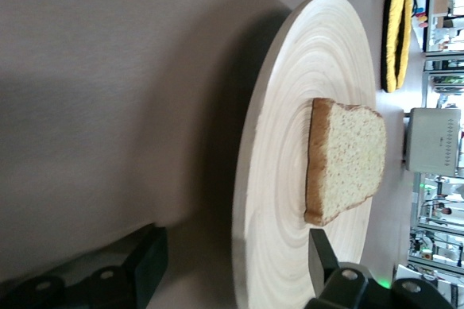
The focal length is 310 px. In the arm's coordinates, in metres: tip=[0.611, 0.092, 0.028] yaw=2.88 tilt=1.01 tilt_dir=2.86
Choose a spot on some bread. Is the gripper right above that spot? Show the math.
Bread: pixel (348, 133)
Spot straight below the gripper: (196, 239)
Offset right in the picture ≈ 0.184 m
Offset up in the picture ≈ 0.045 m
Picture right, in the arm's axes = (cos(yaw), sin(yaw)) = (cos(2.88), sin(2.88)) = (-0.966, 0.259)
Picture up, in the arm's axes = (-sin(yaw), cos(yaw)) = (-0.259, -0.966)
Move = offset right * picture right + offset up * picture up = 0.184 * (-0.966, 0.259) + 0.045 * (-0.259, -0.966) = (-0.189, 0.004) m
New position = tip + move = (0.611, 0.092) + (-0.189, 0.004) = (0.422, 0.096) m
Distance to move = sqrt((-0.189)^2 + 0.004^2) = 0.189 m
Lined up (within 0.02 m)? 0.189 >= 0.02, so no
